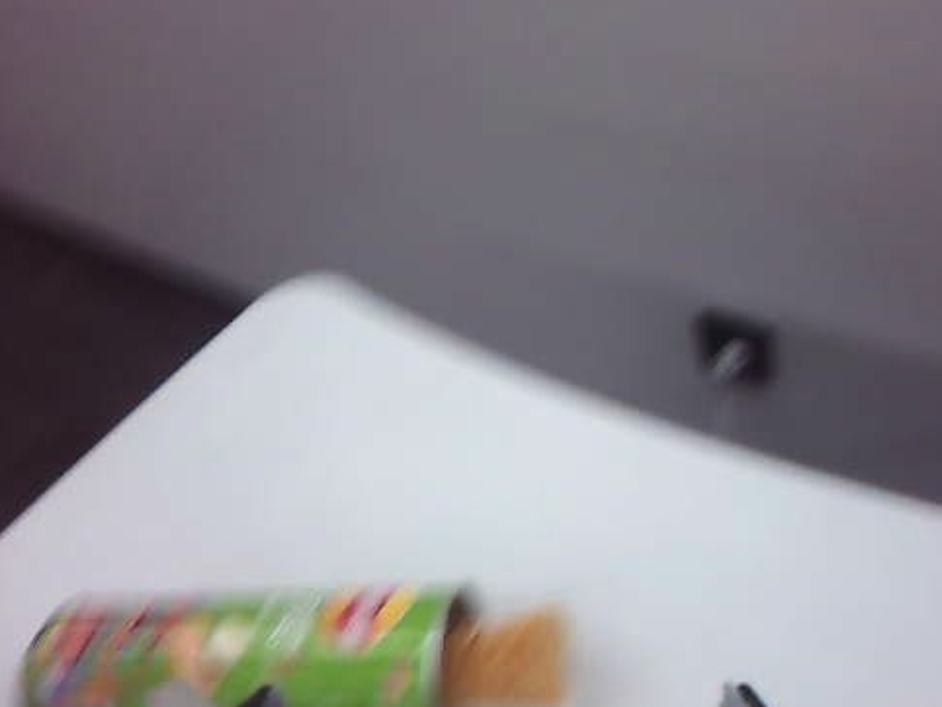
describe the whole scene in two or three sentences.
a green can with a colorful label lies on its side on a white table with a rounded corner, and something orange-brown sticks out of its open end. behind the table is a plain greyish wall with a small dark fixture on it, and there's a dark area off to the left. the photo is quite blurry, and the tips of a gripper just show at the bottom edge.
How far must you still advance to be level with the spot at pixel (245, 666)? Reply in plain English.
The approach-axis offset between the TCP and the spot at pixel (245, 666) is 7.8 inches.
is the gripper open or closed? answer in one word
open
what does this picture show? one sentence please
a blurry view of a green can lying on its side on a white table, with something orange-brown poking out of its open end.
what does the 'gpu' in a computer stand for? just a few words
graphics processing unit
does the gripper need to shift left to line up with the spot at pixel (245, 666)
yes
